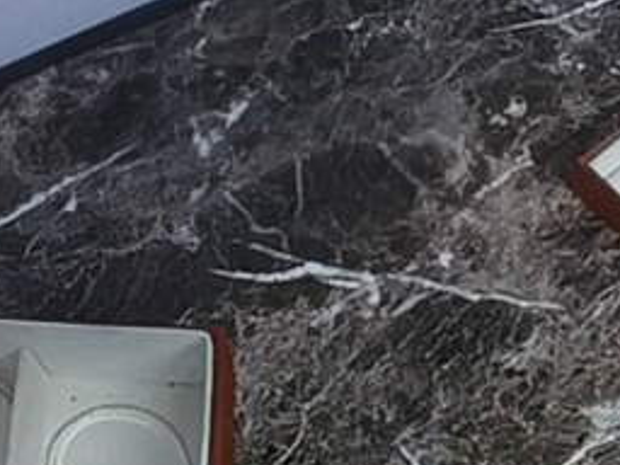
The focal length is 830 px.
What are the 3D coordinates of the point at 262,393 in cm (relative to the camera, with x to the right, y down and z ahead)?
(-2.2, 7.3, 37.6)

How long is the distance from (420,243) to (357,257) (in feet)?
0.107

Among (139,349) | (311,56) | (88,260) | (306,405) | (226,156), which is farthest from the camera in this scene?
(311,56)

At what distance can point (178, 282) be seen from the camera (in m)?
0.404

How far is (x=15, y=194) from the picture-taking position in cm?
42.6

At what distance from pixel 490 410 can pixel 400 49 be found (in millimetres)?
222

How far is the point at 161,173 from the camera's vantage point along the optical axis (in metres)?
0.436

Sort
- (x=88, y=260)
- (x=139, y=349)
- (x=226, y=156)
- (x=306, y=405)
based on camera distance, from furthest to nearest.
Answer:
(x=226, y=156) → (x=88, y=260) → (x=306, y=405) → (x=139, y=349)

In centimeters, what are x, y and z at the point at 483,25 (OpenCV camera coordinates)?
(10.6, -12.7, 49.3)

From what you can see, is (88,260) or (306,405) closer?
(306,405)

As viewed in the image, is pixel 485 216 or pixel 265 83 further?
pixel 265 83

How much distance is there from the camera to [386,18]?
19.48 inches

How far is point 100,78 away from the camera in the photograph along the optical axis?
0.467m

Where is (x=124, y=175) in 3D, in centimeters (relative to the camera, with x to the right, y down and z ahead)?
(-9.8, -2.8, 43.4)

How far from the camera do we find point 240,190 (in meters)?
0.430

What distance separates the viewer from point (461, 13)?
0.499 m

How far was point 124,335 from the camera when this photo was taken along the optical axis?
32.5 centimetres

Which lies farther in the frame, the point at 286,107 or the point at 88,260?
the point at 286,107

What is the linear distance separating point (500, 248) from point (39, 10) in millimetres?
301

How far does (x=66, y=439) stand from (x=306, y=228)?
0.157 metres

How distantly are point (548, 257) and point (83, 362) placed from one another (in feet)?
0.756

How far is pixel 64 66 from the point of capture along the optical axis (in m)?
0.473

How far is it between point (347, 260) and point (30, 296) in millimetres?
158
